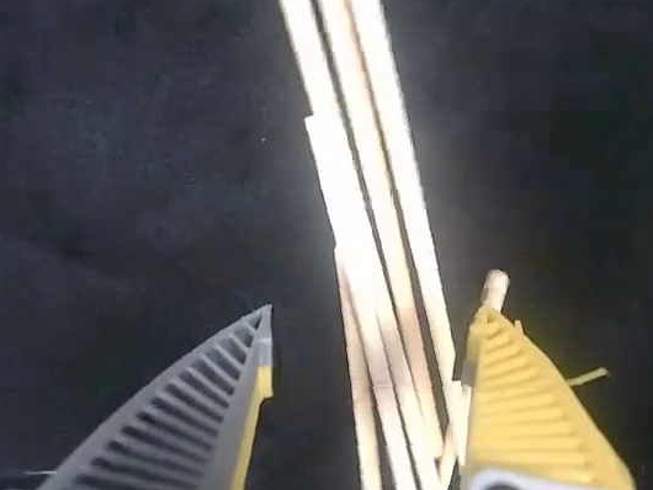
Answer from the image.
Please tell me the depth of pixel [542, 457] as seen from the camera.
about 8.3 centimeters

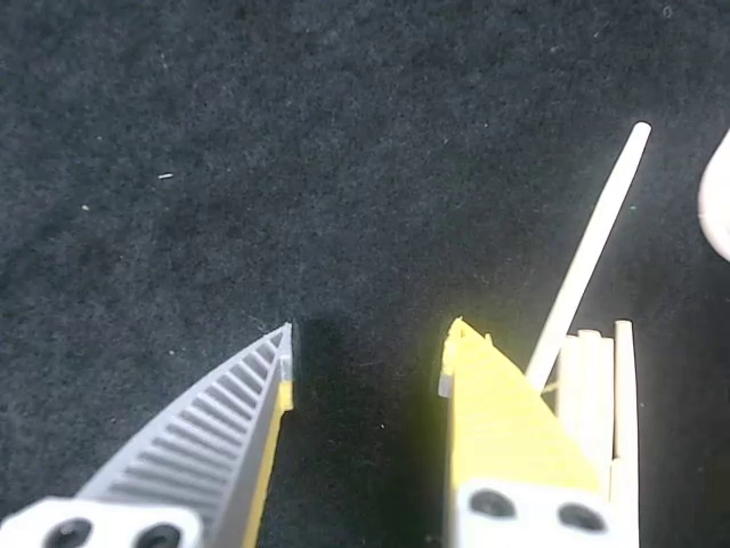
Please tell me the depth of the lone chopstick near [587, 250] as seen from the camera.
about 13.8 centimeters

